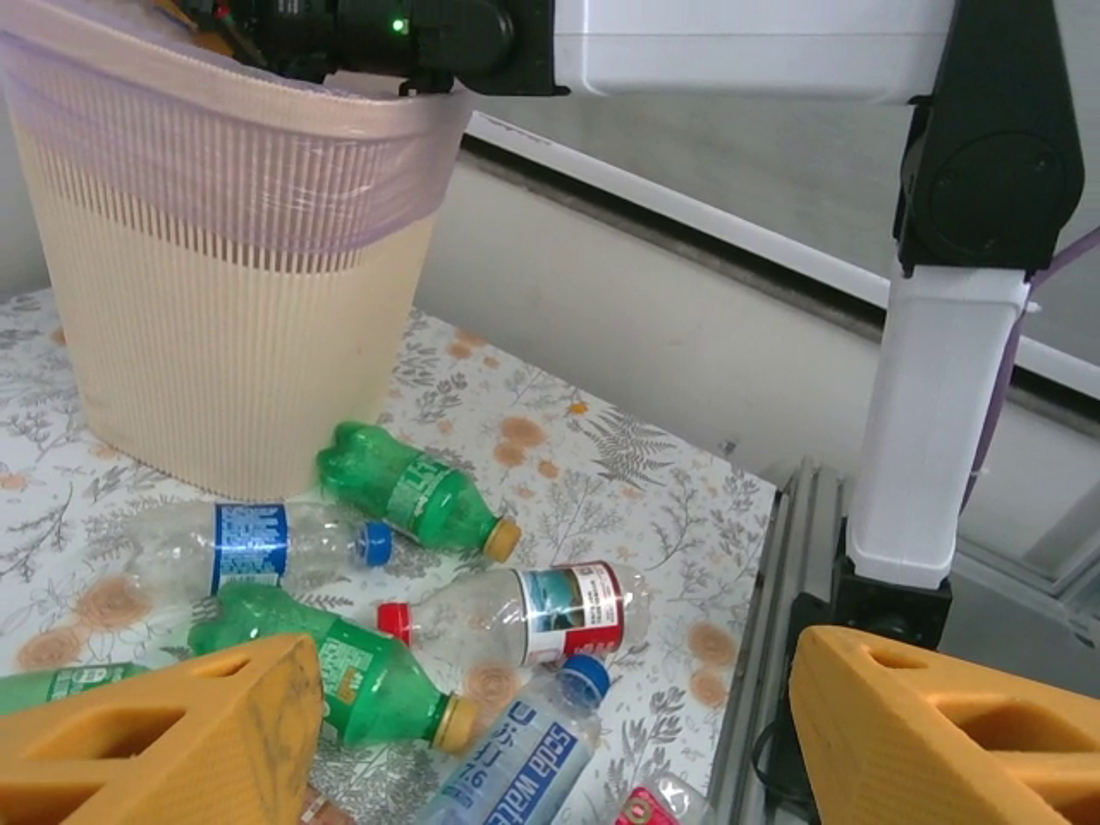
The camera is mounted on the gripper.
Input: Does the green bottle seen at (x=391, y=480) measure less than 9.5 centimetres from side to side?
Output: Yes.
